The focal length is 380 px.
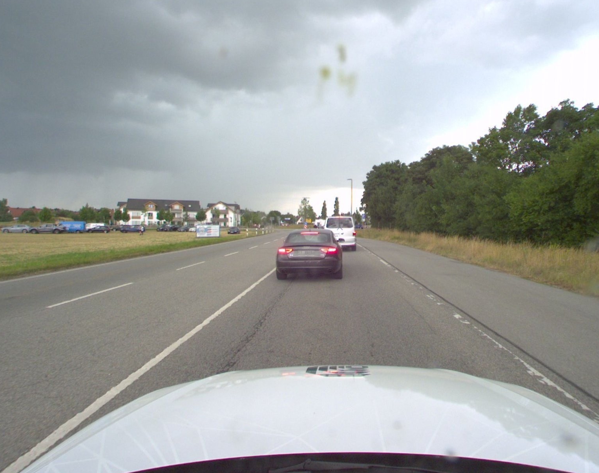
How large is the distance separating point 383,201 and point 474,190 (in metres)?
26.7

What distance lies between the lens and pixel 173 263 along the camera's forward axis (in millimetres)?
15823

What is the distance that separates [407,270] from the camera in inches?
483

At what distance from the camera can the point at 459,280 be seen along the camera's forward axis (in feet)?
33.3

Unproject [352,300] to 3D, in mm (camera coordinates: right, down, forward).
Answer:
(1090, 1248, 7506)

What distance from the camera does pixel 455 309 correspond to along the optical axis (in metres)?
6.55

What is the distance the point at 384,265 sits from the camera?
544 inches

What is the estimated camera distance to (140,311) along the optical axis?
281 inches

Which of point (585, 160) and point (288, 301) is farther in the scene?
point (585, 160)

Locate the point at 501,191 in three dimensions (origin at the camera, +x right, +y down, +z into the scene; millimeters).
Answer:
(13071, -2848, 23388)

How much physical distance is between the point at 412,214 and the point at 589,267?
112 feet

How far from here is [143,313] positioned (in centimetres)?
703

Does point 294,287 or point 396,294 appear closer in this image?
point 396,294

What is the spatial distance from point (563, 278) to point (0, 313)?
42.6ft

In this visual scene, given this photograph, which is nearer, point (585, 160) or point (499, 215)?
point (585, 160)

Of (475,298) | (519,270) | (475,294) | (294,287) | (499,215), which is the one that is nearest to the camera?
(475,298)

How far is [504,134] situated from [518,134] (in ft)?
4.12

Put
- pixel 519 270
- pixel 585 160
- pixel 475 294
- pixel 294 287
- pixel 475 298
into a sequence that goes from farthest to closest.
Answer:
pixel 585 160, pixel 519 270, pixel 294 287, pixel 475 294, pixel 475 298

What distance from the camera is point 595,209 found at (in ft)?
58.8

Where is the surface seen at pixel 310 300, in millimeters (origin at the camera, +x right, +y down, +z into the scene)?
(258, 1268, 7687)

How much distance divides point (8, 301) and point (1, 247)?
37.3m

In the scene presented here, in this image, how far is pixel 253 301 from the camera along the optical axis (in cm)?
775

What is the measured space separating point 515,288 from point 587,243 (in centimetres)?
1210
